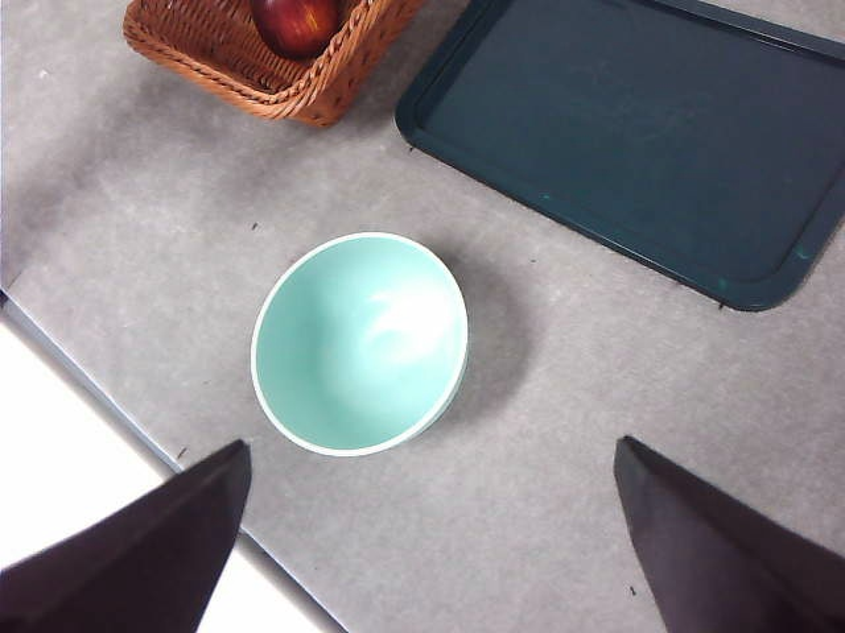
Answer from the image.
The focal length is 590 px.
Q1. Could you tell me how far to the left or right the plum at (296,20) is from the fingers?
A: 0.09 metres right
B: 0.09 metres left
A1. B: 0.09 metres left

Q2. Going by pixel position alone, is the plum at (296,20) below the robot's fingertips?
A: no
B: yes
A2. A: no

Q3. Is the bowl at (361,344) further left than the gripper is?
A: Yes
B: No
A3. A: Yes

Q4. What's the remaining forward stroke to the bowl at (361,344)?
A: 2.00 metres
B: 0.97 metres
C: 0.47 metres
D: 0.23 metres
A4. D: 0.23 metres

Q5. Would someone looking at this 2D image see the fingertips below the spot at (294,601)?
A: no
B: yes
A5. A: no

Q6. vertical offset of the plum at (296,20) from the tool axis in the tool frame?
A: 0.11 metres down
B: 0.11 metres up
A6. B: 0.11 metres up

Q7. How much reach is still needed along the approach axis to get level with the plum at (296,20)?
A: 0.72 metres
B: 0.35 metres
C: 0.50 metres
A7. B: 0.35 metres

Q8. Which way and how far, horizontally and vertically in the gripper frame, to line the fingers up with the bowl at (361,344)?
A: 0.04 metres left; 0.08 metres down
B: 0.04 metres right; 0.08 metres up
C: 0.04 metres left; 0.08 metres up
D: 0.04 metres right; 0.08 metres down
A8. A: 0.04 metres left; 0.08 metres down

